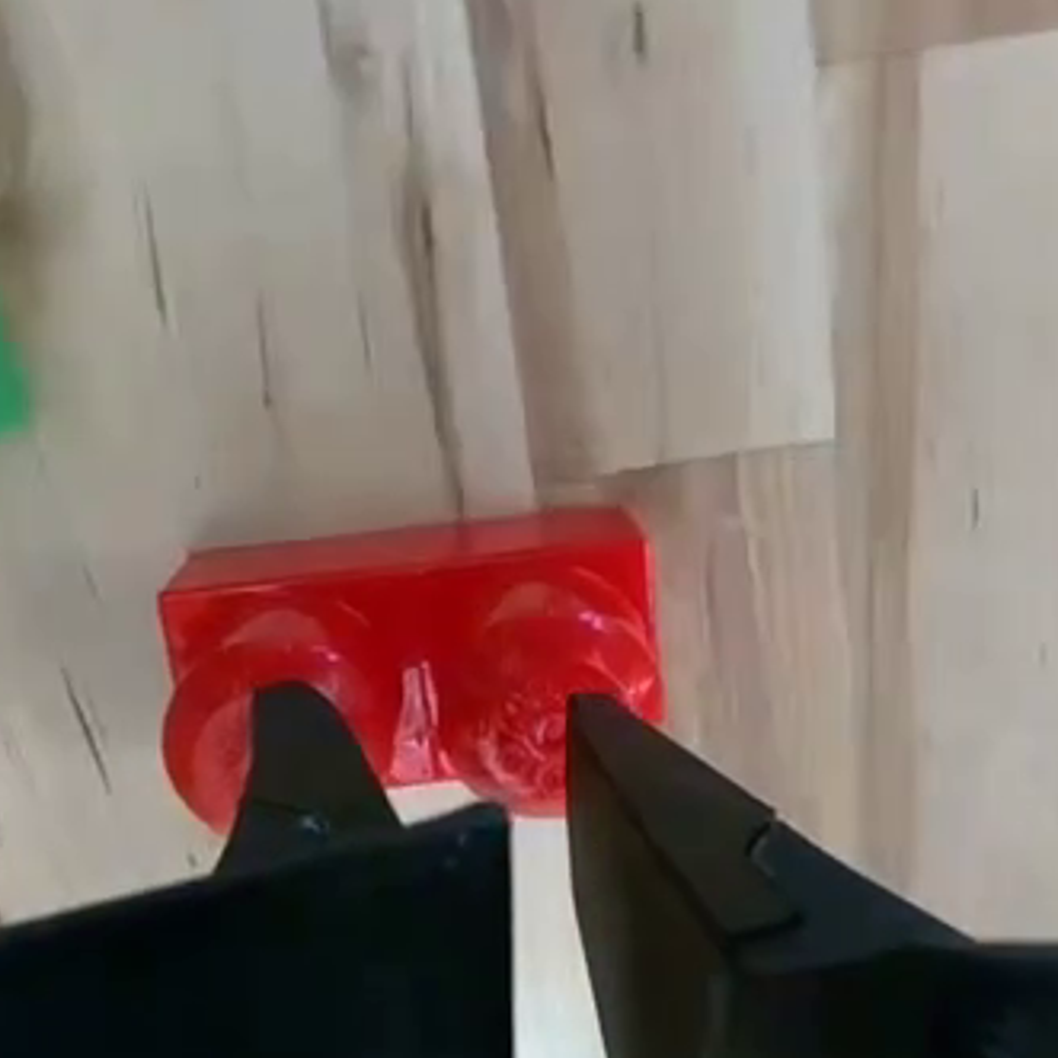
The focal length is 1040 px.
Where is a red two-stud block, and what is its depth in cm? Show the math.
Position in the image: (445, 621)
Endpoints: (175, 698), (652, 653)
Apparent size = √((652 − 175)² + (698 − 653)²) = 479 px
Actual size ≈ 5.4 cm
Depth = focal length × actual size / apparent size = 1040 × 5.4 / 479 = 11.7 cm
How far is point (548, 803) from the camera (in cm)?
11.6
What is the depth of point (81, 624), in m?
0.14
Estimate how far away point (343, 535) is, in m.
0.14
